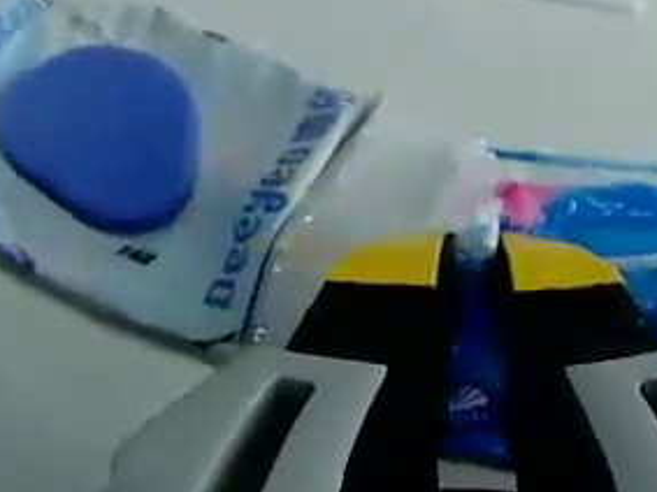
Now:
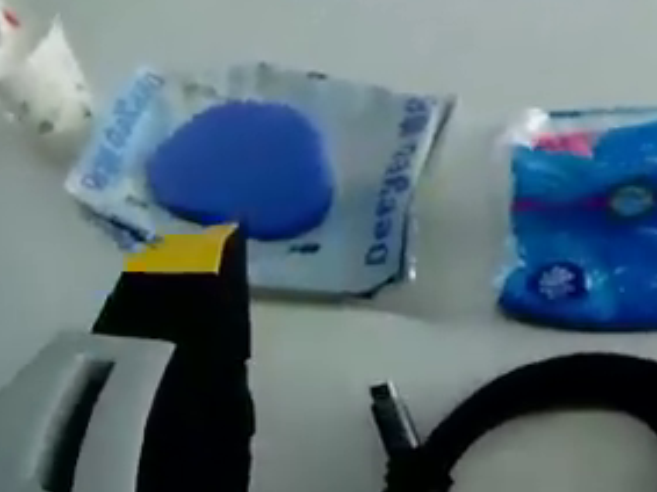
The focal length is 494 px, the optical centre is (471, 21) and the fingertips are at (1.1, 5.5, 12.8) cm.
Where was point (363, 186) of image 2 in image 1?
[229, 193]
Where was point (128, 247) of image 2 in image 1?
out of view
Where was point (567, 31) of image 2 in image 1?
[534, 52]
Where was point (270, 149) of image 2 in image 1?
[134, 113]
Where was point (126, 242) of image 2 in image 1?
out of view
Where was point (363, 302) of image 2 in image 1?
[199, 356]
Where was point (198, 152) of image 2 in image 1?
[56, 93]
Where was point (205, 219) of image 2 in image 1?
[37, 178]
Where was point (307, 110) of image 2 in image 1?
[191, 76]
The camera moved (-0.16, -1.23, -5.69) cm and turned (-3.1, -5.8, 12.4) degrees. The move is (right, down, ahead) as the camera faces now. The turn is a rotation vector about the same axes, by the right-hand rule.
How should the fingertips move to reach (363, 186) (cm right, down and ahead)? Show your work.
Same point in image 1: (229, 193)
Lens distortion: too large to triangulate
Estimated depth ≈ 19.5 cm
Right of the camera ≈ -4.5 cm
Down from the camera ≈ 7.0 cm
From the fingertips = (right, down, depth) - fingertips = (-4.5, 7.0, 19.5) - (1.1, 5.5, 12.8) = (-5.6, 1.5, 6.7) cm
Between the fingers? no
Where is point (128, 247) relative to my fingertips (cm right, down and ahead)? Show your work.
Same point in image 1: out of view, so can't triangulate
Estimated depth ≈ 17.8 cm
Right of the camera ≈ -16.7 cm
Down from the camera ≈ 11.0 cm
From the fingertips = (right, down, depth) - fingertips = (-16.7, 11.0, 17.8) - (1.1, 5.5, 12.8) = (-17.8, 5.5, 5.0) cm
Between the fingers? no
